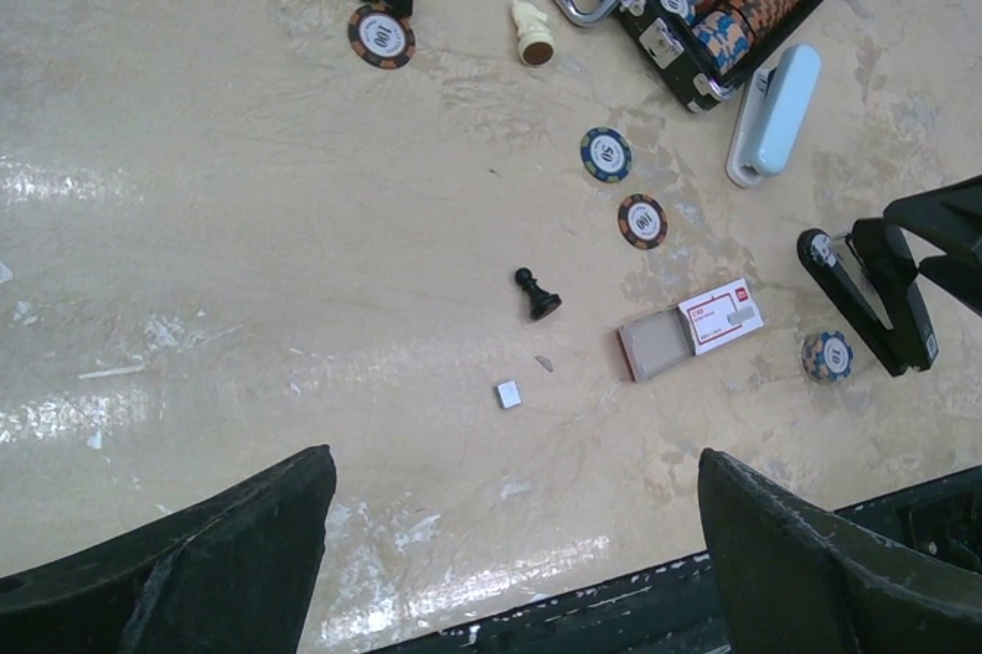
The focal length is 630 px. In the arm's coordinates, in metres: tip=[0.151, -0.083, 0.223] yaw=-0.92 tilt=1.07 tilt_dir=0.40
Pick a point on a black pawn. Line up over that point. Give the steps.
Black pawn: pixel (546, 301)
Going straight down, the gripper lands at: (363, 465)
Gap right in the image ≈ 0.099 m
Gap up in the image ≈ 0.099 m
Image right, in the arm's axes = (cos(yaw), sin(yaw)) = (cos(-0.92), sin(-0.92)) = (0.606, -0.796)
Image up, in the arm's axes = (-sin(yaw), cos(yaw)) = (0.796, 0.606)
Move = gap right × image right + gap up × image up = 0.099 × (0.606, -0.796) + 0.099 × (0.796, 0.606) = (0.139, -0.019) m
New position = tip + move = (0.151, -0.083) + (0.139, -0.019) = (0.290, -0.102) m
Distance to move = √(0.139² + (-0.019)²) = 0.140 m
Lined up already (within 0.02 m)? 0.140 ≥ 0.02, so no
